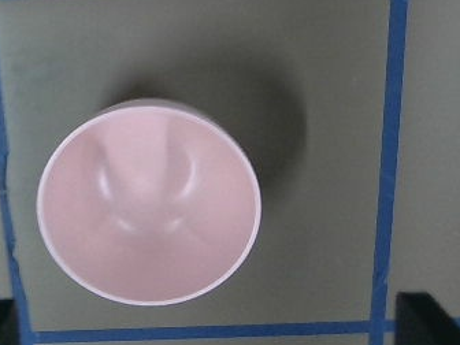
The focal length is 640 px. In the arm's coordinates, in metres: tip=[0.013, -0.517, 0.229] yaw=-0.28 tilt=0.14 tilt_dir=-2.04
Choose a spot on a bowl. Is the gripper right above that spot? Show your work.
Bowl: pixel (148, 193)
Going straight down, the gripper lands at: (190, 109)
Offset right in the image ≈ -0.027 m
Offset up in the image ≈ -0.067 m
Image right, in the arm's axes = (cos(yaw), sin(yaw)) = (cos(-0.28), sin(-0.28)) = (0.961, -0.276)
Image up, in the arm's axes = (-sin(yaw), cos(yaw)) = (0.276, 0.961)
Move = offset right · image right + offset up · image up = -0.027 · (0.961, -0.276) + (-0.067) · (0.276, 0.961) = (-0.044, -0.057) m
Goal = tip + move = (0.013, -0.517) + (-0.044, -0.057) = (-0.031, -0.574) m
Length of the move = √((-0.044)² + (-0.057)²) = 0.072 m
Lined up (within 0.02 m)? 0.072 ≥ 0.02, so no
